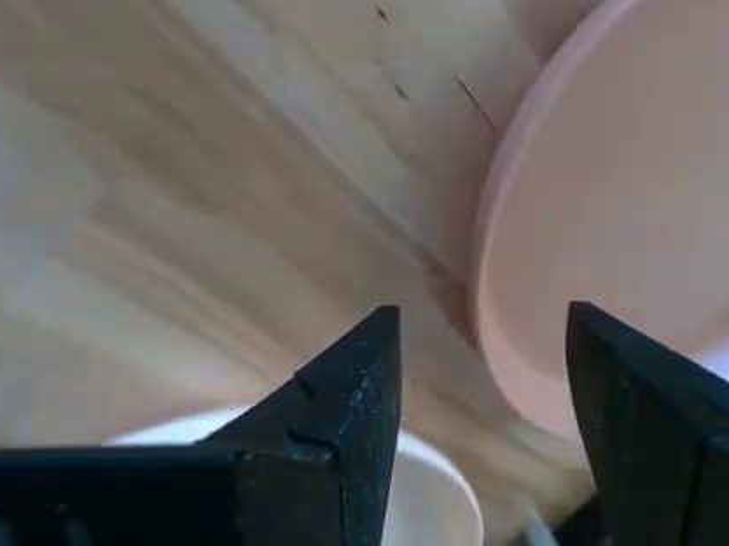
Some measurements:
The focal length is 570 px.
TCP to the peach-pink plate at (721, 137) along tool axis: 3.9 inches.
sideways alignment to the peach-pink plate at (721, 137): 3.5 inches to the right.
